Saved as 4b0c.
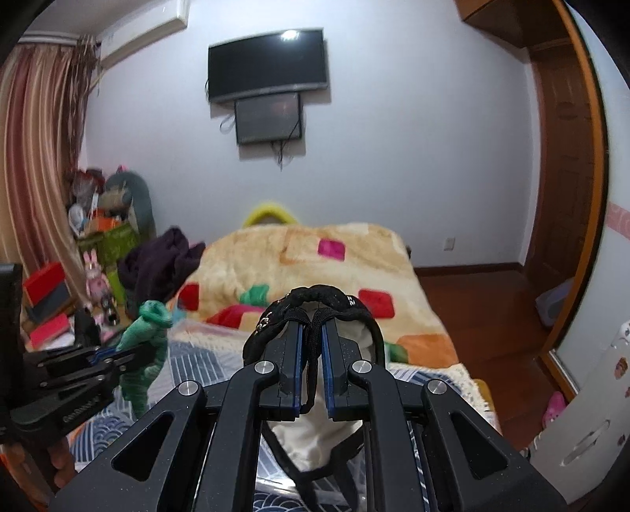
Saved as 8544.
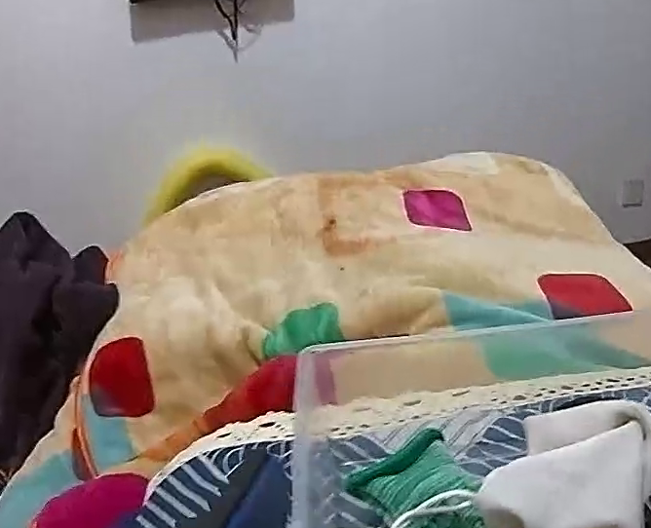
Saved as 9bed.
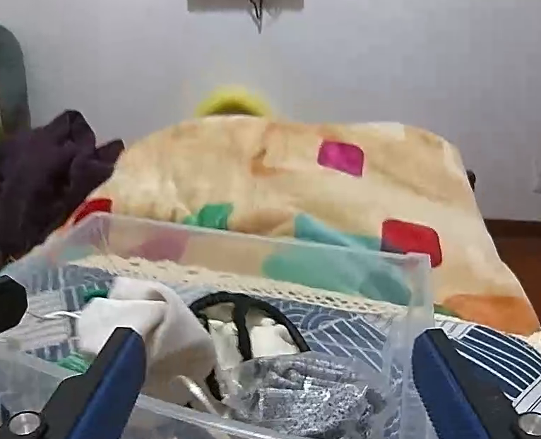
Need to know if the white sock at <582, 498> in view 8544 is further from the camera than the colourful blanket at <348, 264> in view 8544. No.
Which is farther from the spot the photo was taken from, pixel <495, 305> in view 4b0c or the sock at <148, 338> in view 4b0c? Pixel <495, 305> in view 4b0c.
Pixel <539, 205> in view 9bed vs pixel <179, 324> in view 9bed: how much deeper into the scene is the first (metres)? Around 1.41 m.
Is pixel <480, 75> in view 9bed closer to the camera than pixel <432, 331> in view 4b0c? No.
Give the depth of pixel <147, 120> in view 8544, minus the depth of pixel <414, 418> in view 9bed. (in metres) 1.31 m.
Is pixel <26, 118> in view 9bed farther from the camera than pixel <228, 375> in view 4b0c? Yes.
